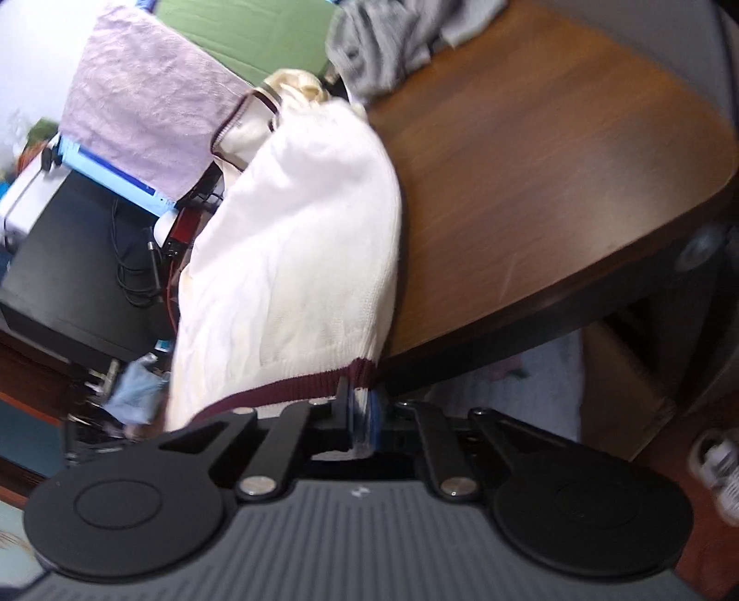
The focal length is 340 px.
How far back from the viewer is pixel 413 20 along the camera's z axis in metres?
0.237

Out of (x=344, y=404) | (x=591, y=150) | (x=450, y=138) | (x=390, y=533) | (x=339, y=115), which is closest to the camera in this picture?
(x=390, y=533)

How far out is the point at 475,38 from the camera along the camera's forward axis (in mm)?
236

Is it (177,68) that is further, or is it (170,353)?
(170,353)

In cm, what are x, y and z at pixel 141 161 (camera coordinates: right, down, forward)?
(-42.4, -27.8, 52.0)

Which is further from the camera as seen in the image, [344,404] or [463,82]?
[463,82]

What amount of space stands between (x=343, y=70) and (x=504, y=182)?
239mm

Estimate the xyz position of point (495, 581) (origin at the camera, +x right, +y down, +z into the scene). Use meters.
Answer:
(0.018, 0.037, 0.033)

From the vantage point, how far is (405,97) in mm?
285

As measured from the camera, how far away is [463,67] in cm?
23.1

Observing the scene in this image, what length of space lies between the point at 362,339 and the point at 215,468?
0.116 meters

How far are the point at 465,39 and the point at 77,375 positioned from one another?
175.2 centimetres

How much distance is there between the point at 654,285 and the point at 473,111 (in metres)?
0.163

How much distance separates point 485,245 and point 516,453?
0.379 feet

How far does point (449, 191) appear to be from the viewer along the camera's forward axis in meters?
0.191

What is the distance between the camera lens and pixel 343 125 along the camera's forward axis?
27.2cm

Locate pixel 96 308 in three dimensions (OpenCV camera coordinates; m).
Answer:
(-0.521, 0.005, 0.530)

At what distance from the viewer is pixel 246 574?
34 mm

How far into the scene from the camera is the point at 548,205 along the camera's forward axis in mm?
136

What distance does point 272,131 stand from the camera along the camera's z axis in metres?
0.450

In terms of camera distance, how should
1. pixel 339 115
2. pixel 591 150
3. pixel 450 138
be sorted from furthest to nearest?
pixel 339 115 → pixel 450 138 → pixel 591 150

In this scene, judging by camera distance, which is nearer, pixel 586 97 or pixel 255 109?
pixel 586 97

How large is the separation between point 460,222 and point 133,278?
0.681 metres
